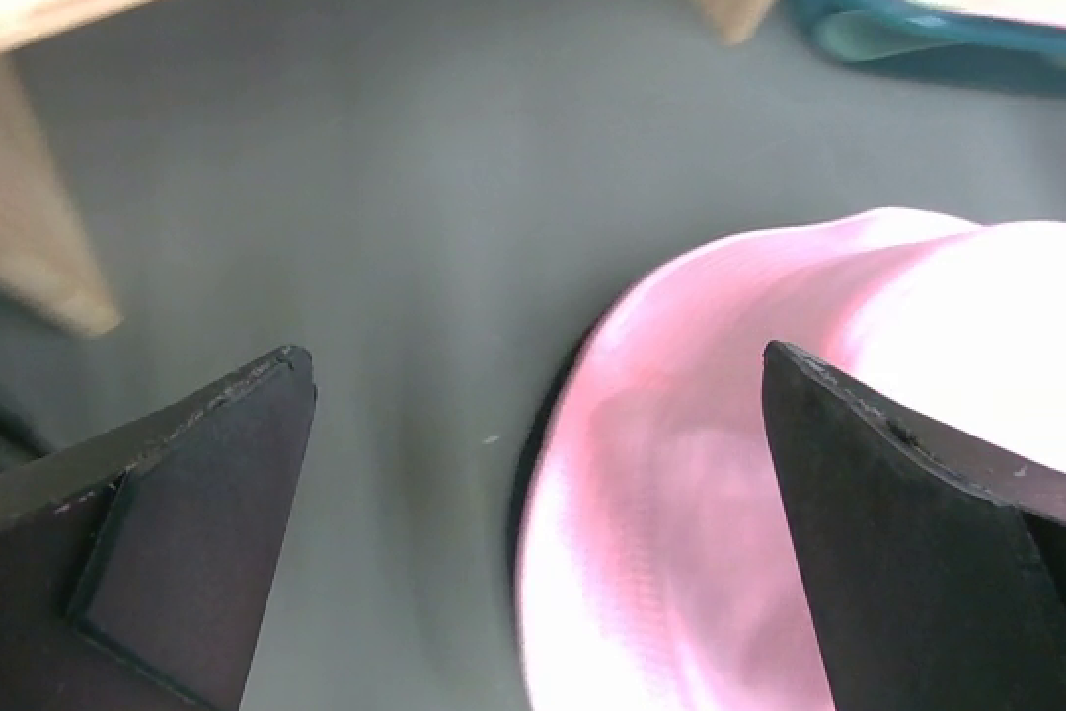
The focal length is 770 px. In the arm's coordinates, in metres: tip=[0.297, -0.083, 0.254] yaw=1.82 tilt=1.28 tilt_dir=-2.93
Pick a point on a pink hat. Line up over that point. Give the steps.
Pink hat: pixel (687, 510)
Going straight down, the gripper lands at: (467, 498)
Error right in the image: about 0.059 m
Error up in the image: about -0.018 m
Image right, in the arm's axes = (cos(yaw), sin(yaw)) = (cos(1.82), sin(1.82)) = (-0.247, 0.969)
Image up, in the arm's axes = (-sin(yaw), cos(yaw)) = (-0.969, -0.247)
Move = error right * image right + error up * image up = 0.059 * (-0.247, 0.969) + (-0.018) * (-0.969, -0.247) = (0.003, 0.062) m
Target = tip + move = (0.297, -0.083) + (0.003, 0.062) = (0.300, -0.021) m
Distance to move = sqrt(0.003^2 + 0.062^2) = 0.062 m
Lined up to begin with (within 0.02 m)? 0.062 >= 0.02, so no
